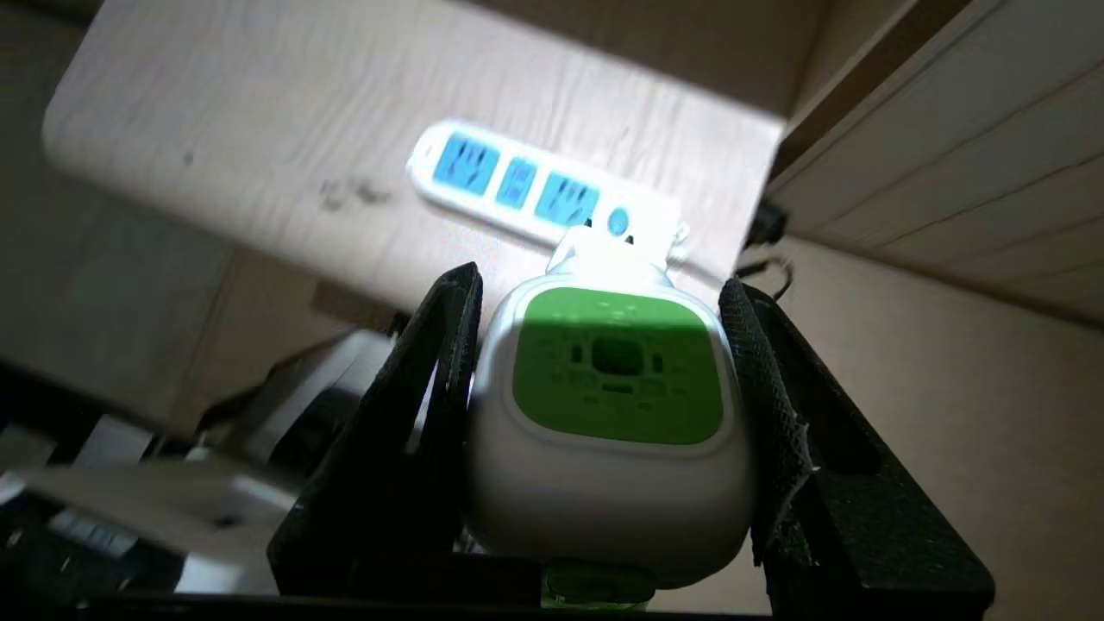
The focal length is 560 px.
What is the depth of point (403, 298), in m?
0.366
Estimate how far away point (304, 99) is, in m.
0.391
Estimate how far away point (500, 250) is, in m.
0.358
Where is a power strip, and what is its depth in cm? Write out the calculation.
Position in the image: (535, 185)
Edge pixels: (413, 152), (673, 242)
Size in pixels = sqrt((673 - 413)^2 + (242 - 152)^2) = 275 px
Actual size ≈ 17.2 cm
Distance from the camera = focal length * actual size / size in pixels = 560 * 17.2 / 275 = 35.0 cm
